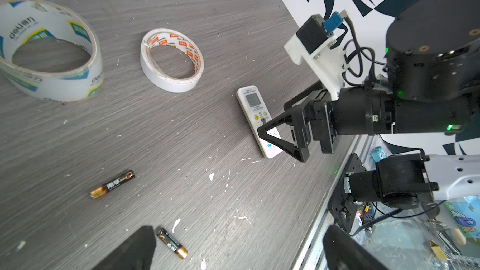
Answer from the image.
Question: Starting at the remote control at (249, 97) and applying the offset to the white tape roll at (159, 36) twice, on which side of the white tape roll at (159, 36) do you land, right or left?
Answer: left

Question: Reading across the image the way English is read, which one comes later, the white tape roll at (159, 36) or the remote control at (249, 97)?
Answer: the remote control

